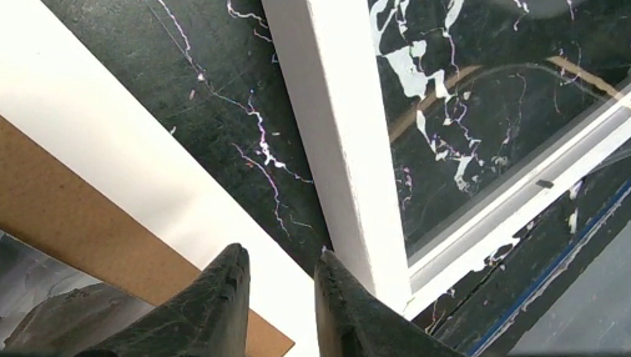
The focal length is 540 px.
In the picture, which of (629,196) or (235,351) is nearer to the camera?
(235,351)

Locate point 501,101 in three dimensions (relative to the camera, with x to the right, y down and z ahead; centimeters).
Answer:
(8.6, -3.5, 25.5)

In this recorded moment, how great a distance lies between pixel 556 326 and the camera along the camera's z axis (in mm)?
477

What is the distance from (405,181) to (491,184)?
0.216ft

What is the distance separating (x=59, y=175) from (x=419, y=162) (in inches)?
5.94

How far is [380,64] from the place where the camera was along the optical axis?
0.195m

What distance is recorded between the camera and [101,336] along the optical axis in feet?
0.558

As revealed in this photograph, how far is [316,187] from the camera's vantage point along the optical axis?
0.662ft

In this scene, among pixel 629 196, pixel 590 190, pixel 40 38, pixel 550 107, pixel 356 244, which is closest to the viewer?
pixel 40 38

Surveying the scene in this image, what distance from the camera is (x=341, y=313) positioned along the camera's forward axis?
0.315 ft

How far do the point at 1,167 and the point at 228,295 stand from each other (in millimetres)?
68

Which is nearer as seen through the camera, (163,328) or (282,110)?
(163,328)

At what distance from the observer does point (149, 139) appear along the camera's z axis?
14.8 centimetres

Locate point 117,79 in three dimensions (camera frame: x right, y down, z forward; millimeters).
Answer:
(-52, -26, 139)

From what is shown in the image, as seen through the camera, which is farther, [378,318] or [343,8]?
[343,8]

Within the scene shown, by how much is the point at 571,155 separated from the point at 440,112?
88 mm

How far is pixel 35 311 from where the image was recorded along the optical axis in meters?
0.151

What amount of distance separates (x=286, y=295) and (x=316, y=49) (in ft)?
0.366

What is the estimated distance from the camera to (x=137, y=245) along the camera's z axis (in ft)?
0.533

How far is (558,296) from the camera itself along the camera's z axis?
0.440 m

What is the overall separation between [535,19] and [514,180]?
7.4 cm

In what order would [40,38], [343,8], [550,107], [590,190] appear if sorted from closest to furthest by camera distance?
[40,38] < [343,8] < [550,107] < [590,190]

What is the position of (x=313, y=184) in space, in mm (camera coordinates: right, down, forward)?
(-1, 2, 204)
